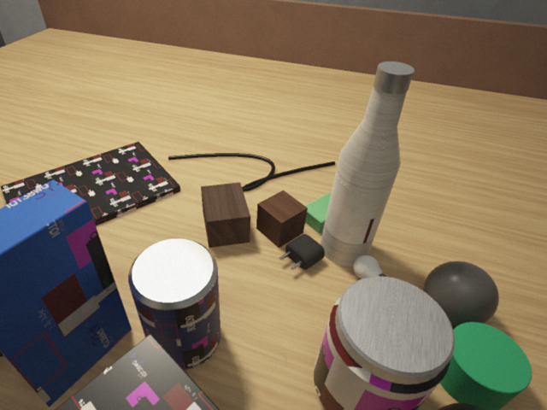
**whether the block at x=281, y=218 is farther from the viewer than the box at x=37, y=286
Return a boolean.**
true

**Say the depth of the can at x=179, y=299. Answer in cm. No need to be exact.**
28

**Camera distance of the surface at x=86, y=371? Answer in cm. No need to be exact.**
34

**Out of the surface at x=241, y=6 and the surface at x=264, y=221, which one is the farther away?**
surface at x=241, y=6

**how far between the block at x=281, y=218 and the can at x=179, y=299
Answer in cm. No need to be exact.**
20

